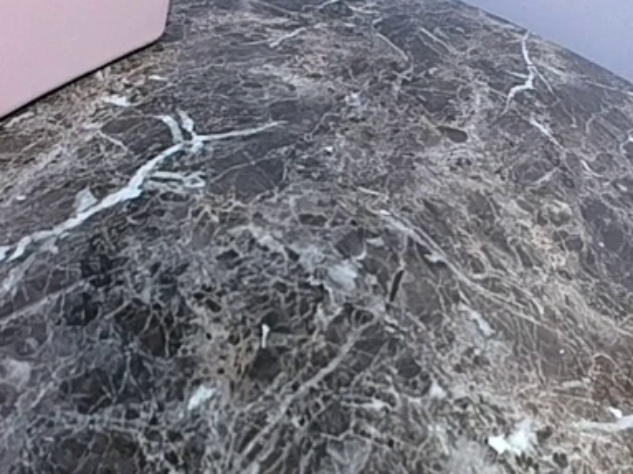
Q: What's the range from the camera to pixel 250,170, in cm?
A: I'd estimate 22.6 centimeters.
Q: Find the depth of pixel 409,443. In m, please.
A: 0.149 meters, roughly.
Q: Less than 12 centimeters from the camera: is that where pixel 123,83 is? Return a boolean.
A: false
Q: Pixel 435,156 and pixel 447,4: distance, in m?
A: Straight line: 0.297 meters.
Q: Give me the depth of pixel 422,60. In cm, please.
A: The depth is 36.3 centimeters.
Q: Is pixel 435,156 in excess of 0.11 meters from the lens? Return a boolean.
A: true
